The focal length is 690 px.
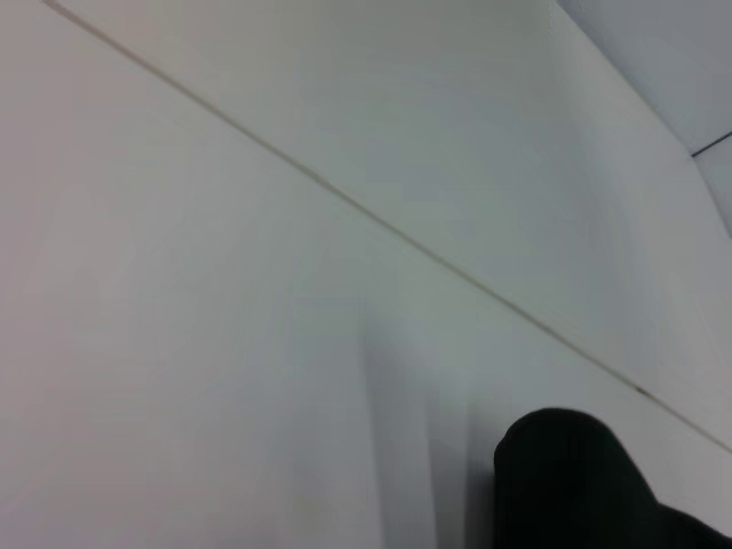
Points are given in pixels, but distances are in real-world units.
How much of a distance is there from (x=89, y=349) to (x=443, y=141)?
0.28m

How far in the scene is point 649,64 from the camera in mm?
910

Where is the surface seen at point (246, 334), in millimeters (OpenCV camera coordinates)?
(-36, 18, 225)

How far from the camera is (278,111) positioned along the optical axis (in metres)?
0.30

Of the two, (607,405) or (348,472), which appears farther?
(607,405)

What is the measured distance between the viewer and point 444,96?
44.8cm

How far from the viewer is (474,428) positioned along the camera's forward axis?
293 mm

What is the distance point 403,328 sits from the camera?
0.29 metres

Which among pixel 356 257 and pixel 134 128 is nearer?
pixel 134 128

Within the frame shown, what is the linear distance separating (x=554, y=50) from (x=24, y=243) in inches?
25.53

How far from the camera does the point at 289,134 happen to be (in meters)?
0.30

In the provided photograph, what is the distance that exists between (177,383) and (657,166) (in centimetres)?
74.7

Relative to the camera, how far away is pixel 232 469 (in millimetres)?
196

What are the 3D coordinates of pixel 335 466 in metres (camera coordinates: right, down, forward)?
(-0.007, 0.060, 0.225)

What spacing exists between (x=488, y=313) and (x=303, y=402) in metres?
0.15

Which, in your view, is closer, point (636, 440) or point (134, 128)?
point (134, 128)

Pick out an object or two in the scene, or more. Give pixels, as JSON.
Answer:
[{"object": "shirt", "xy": [582, 485]}]

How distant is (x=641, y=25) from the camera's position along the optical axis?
34.31 inches
